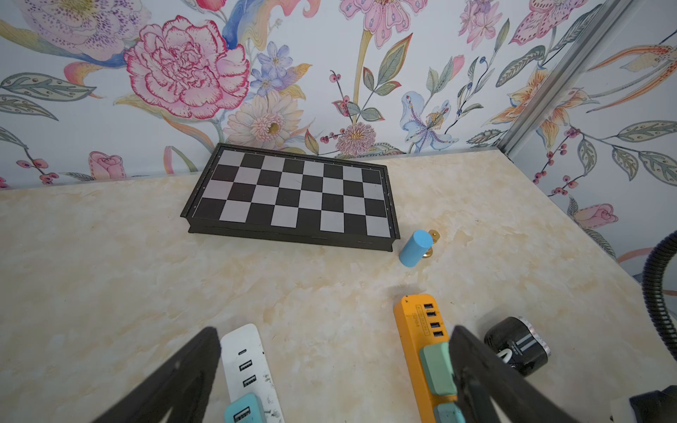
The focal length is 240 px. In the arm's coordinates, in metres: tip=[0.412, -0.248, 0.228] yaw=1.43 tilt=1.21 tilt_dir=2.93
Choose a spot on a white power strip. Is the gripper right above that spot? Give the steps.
White power strip: pixel (245, 359)
Going straight down, the gripper lands at: (302, 400)
Gap right in the picture ≈ -0.064 m
Gap up in the picture ≈ 0.030 m
Picture right, in the arm's axes = (cos(yaw), sin(yaw)) = (cos(1.43), sin(1.43)) = (0.140, 0.990)
Picture up, in the arm's axes = (-sin(yaw), cos(yaw)) = (-0.990, 0.140)
Move = gap right · picture right + gap up · picture up = -0.064 · (0.140, 0.990) + 0.030 · (-0.990, 0.140) = (-0.039, -0.059) m
Target = tip + move = (0.412, -0.248) + (-0.039, -0.059) = (0.373, -0.307) m
Distance to move = √((-0.039)² + (-0.059)²) = 0.071 m
Lined up (within 0.02 m)? 0.071 ≥ 0.02, so no
